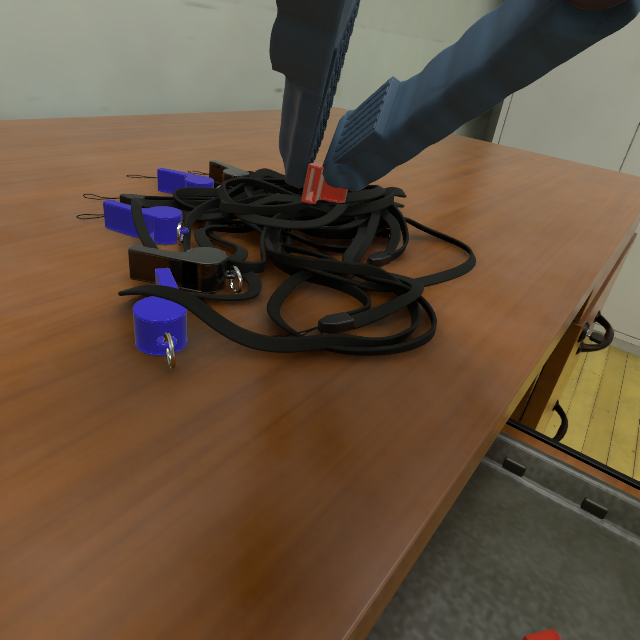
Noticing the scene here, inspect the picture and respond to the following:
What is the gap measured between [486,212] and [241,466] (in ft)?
1.214

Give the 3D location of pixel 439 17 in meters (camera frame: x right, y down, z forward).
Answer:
(0.356, -0.902, 1.474)

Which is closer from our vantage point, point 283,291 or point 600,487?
point 283,291

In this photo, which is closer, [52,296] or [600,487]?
[52,296]

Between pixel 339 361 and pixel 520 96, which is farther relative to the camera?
pixel 520 96

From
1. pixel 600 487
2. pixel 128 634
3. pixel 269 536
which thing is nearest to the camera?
pixel 128 634

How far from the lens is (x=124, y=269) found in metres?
0.262

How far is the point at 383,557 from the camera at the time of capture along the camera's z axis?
0.135 m

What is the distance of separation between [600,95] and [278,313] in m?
1.840

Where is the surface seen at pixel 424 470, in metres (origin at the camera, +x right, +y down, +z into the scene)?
(0.035, 0.050, 0.164)

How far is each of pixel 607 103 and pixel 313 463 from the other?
1.904m

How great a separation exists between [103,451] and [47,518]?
0.084ft

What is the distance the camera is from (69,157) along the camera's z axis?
0.431 meters

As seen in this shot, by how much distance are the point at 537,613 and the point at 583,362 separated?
1709 mm

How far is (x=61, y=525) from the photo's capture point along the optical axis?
0.131 m

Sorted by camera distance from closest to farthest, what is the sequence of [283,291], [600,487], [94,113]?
[283,291] → [600,487] → [94,113]

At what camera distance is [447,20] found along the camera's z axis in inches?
60.11

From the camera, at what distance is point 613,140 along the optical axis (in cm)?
165.2

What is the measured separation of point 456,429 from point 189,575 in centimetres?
10.6

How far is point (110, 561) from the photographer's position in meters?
0.124

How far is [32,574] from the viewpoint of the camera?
11.9 cm

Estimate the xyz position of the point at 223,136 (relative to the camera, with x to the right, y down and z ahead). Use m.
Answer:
(-0.115, -0.220, 0.592)

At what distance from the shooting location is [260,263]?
270mm
